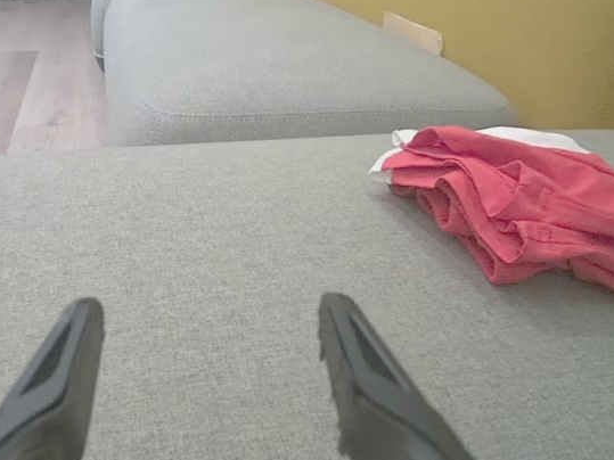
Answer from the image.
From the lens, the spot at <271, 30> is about 98.6 cm away.
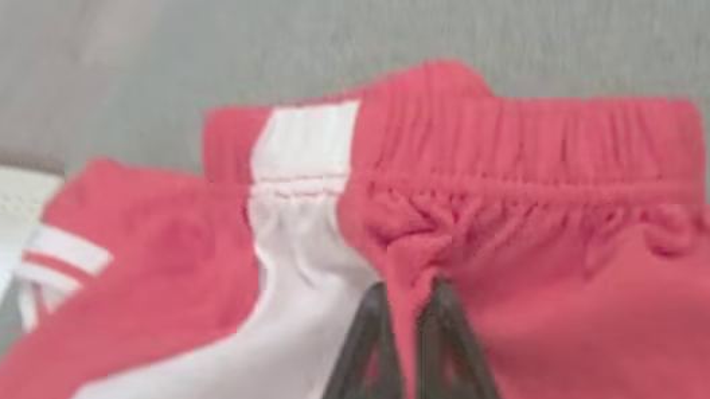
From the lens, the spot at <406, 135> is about 13.5 cm away.
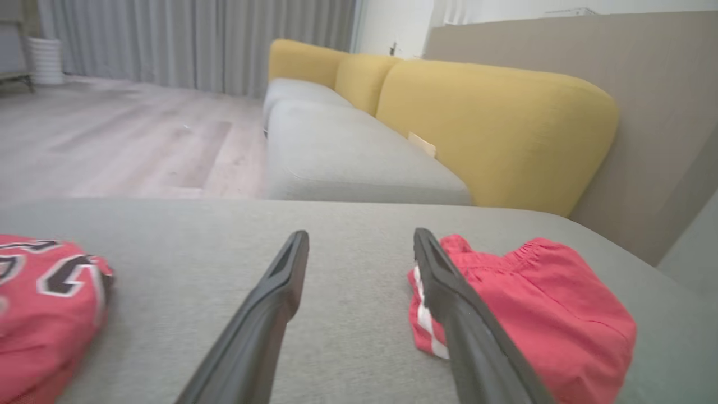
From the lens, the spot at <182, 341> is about 20.1 cm away.
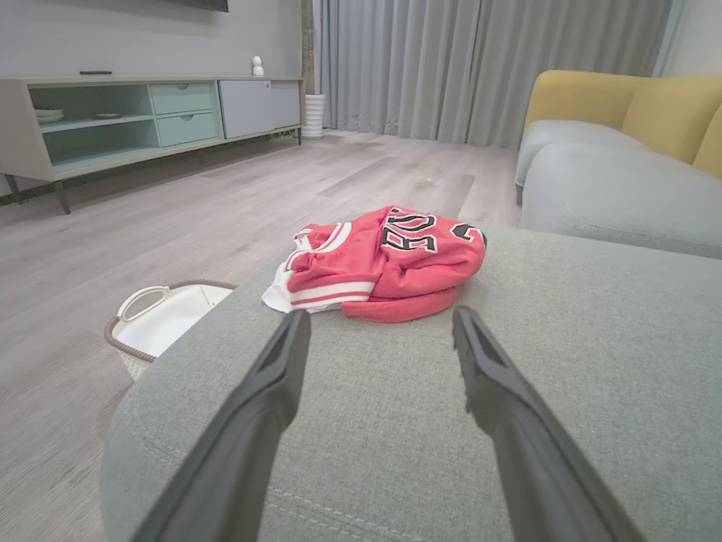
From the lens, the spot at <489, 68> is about 342.2 cm away.
